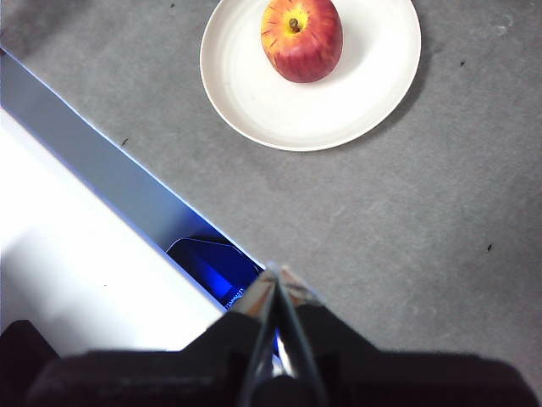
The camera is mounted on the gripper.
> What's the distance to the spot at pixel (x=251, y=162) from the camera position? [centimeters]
Close to 36.0 centimeters.
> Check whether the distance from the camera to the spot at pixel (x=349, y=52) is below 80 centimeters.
yep
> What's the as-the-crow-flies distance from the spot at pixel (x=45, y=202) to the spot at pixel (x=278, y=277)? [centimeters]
Roughly 35.1 centimeters.
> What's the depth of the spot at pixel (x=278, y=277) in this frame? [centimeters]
Estimated at 12.0 centimeters.
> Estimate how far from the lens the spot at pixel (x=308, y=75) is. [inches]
Its depth is about 13.1 inches.
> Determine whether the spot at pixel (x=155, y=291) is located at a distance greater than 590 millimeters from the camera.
nope
